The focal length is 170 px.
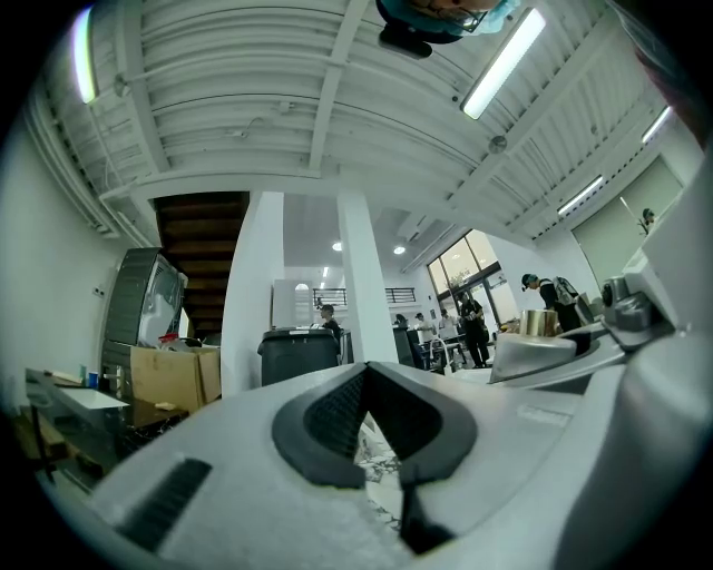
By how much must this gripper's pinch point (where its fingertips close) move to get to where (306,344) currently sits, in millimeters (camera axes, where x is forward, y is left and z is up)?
(982, 388, -366)

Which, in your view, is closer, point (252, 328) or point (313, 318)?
point (252, 328)

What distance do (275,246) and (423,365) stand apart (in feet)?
8.021

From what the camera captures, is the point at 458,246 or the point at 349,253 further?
the point at 458,246

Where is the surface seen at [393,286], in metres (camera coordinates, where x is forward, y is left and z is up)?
(6.760, -1.269, -0.127)

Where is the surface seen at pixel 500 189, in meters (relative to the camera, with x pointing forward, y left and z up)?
(1.859, -2.003, 1.363)

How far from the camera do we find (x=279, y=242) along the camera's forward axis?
2632 mm

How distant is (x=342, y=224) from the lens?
134.1cm

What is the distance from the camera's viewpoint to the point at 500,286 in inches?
176.33

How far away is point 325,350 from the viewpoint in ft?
3.730

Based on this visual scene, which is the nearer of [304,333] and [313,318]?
[304,333]

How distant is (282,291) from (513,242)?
4.345 metres

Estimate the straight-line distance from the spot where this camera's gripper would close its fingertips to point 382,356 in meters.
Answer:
0.880

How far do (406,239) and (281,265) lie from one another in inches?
175.61

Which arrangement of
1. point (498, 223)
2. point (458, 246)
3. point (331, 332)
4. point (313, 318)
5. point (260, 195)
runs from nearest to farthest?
point (331, 332) → point (260, 195) → point (313, 318) → point (498, 223) → point (458, 246)

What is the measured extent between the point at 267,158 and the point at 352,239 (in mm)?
1204

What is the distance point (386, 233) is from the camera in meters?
5.490

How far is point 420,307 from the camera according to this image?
20.534 ft

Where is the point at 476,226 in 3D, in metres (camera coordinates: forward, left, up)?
(2.308, -1.795, 0.902)

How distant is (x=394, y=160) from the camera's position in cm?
152.0

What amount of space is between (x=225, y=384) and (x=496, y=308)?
6438mm

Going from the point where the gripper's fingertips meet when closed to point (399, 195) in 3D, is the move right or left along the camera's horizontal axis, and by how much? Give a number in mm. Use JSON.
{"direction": "right", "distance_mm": 394}

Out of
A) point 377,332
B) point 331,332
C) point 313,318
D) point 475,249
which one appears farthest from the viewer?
point 475,249

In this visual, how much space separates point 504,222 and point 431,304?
162.26 inches

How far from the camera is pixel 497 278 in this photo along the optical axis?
4573mm

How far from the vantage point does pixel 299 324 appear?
6.561 feet

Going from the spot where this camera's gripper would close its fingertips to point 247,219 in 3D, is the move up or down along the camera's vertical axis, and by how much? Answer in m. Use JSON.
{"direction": "up", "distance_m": 0.590}
